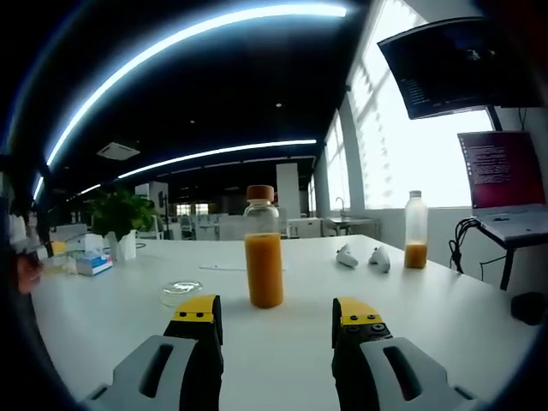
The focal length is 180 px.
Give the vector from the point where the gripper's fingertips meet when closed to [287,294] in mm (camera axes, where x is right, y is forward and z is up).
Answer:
(0, 233, -121)

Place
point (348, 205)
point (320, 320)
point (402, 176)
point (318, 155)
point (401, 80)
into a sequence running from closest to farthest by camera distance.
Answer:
1. point (320, 320)
2. point (401, 80)
3. point (402, 176)
4. point (348, 205)
5. point (318, 155)

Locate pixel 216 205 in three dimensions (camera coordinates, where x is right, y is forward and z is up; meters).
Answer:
(-1.895, 4.977, 0.169)

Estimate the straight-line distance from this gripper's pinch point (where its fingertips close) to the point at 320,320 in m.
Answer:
0.174

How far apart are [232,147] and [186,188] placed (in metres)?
2.172

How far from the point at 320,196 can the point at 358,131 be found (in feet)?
10.349

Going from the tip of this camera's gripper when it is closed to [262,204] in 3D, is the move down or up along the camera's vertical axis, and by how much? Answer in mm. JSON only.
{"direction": "up", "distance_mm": 68}

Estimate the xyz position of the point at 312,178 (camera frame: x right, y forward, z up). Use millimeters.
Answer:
(894, 5324, 996)

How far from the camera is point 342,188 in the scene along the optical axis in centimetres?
305.3

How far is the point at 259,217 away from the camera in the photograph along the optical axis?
0.305 meters

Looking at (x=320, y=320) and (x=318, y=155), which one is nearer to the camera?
(x=320, y=320)

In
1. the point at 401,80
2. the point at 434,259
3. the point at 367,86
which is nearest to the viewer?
the point at 401,80

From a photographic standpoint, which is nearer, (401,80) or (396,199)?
(401,80)

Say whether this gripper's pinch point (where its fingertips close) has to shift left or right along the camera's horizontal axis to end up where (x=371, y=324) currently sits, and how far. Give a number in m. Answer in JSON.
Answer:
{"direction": "right", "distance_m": 0.033}

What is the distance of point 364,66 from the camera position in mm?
1384

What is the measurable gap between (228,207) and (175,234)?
5.570 feet

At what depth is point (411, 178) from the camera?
1059 mm

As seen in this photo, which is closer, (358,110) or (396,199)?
(396,199)

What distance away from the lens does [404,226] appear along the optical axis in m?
1.165

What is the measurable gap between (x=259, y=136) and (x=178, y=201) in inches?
124.21

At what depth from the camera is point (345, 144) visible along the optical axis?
8.205 ft

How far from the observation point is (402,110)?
1012 millimetres

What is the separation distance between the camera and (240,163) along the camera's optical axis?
17.048 ft

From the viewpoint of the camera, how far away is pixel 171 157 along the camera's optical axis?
156.58 inches

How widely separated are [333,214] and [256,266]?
3700 millimetres

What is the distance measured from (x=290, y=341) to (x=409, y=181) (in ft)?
4.389

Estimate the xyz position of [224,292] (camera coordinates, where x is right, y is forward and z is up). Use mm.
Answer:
(-131, 371, -184)
